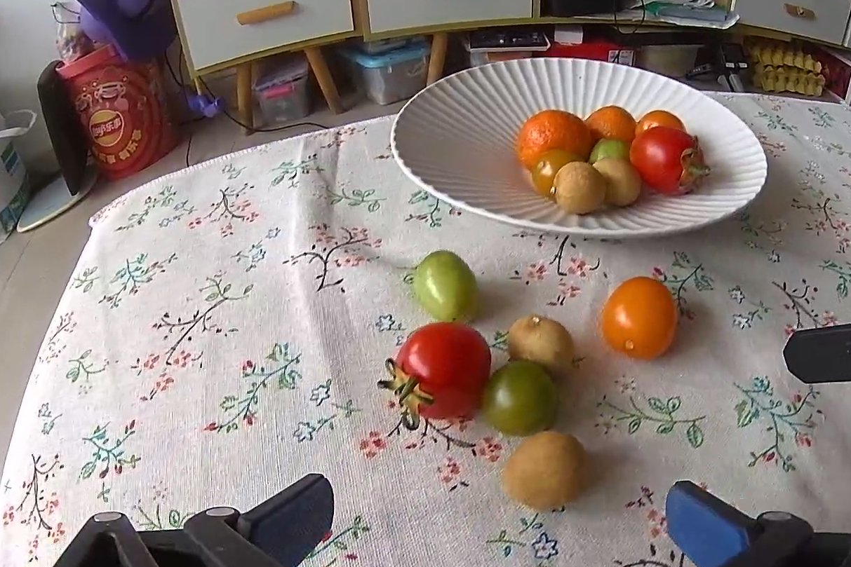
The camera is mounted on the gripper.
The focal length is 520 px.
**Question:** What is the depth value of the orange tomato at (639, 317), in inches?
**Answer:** 8.0 in

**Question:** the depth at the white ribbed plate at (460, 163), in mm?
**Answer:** 268 mm

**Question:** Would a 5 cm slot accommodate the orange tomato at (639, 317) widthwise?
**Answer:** yes

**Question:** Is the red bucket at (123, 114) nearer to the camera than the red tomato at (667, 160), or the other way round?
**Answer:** the red tomato

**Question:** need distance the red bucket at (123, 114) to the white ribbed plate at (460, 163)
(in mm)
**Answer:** 1125 mm

